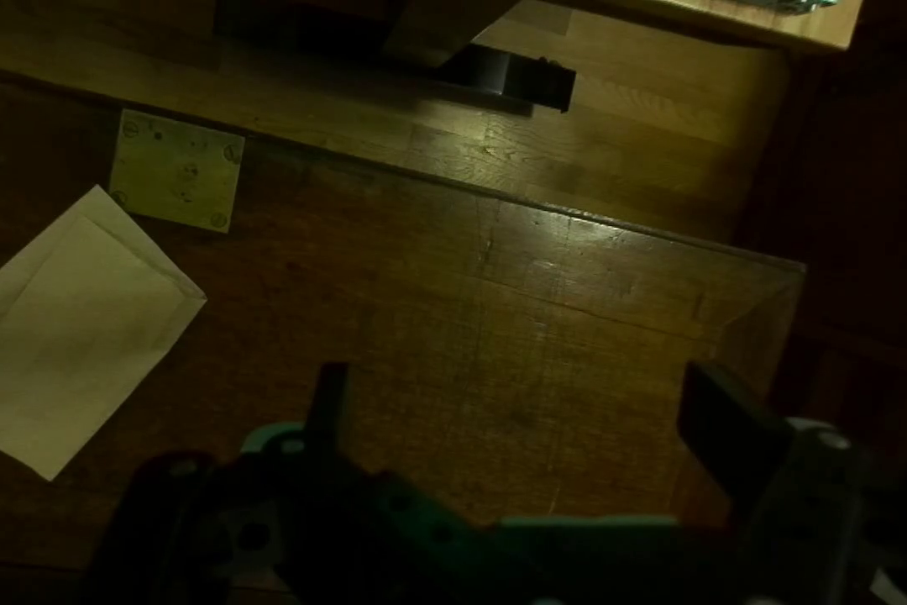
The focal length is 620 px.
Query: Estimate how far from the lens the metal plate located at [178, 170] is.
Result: ~42 centimetres
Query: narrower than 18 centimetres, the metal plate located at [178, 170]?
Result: yes
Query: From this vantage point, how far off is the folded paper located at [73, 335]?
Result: ~42 centimetres
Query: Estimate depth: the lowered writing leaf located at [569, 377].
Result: ~49 centimetres
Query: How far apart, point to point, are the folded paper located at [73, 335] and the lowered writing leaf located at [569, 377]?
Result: ~37 centimetres
